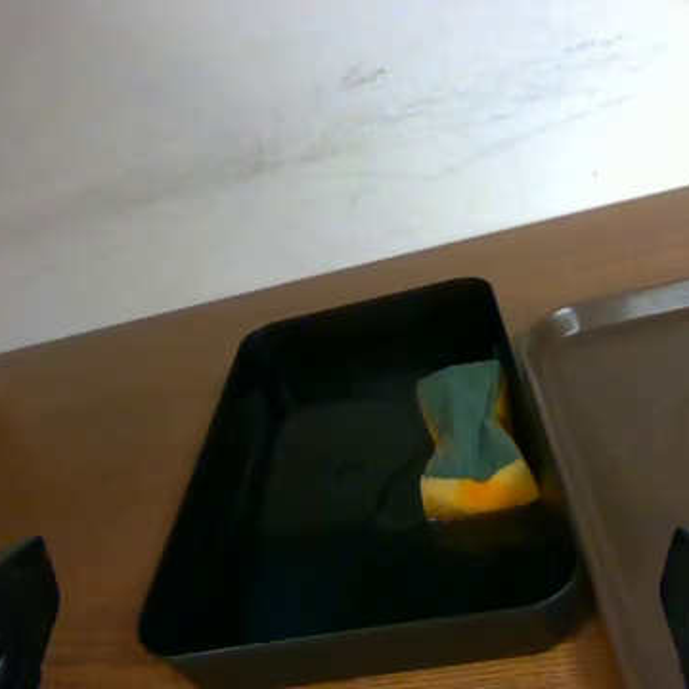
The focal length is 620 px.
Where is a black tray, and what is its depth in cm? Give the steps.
Position in the image: (316, 586)
Edges: (181, 508), (549, 459)
Span in pixels = √((549 − 181)² + (508 − 459)²) = 371 px
Actual span ≈ 18.9 cm
Depth = focal length × actual span / span in pixels = 620 × 18.9 / 371 = 31.6 cm
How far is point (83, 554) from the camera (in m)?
0.38
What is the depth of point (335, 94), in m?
0.55
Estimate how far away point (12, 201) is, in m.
0.61
